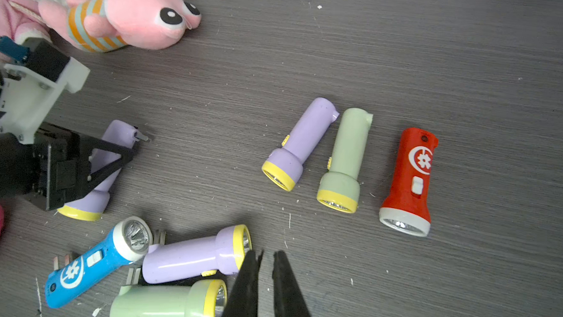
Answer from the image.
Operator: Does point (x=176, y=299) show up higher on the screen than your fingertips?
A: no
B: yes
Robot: A
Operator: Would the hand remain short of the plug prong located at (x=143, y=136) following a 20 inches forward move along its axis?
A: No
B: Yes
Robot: A
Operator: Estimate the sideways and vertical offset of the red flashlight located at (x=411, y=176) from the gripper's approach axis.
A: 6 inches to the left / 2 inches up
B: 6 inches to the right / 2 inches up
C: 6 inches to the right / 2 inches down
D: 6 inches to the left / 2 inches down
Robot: C
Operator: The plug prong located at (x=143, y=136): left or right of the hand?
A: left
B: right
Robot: A
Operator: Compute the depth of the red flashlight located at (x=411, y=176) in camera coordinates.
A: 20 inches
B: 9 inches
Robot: B
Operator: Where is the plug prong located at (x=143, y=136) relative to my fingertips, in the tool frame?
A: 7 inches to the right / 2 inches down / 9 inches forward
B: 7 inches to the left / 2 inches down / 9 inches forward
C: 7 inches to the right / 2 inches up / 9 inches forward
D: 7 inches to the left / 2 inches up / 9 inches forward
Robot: B
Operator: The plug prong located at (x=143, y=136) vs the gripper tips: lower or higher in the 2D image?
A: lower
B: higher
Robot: B
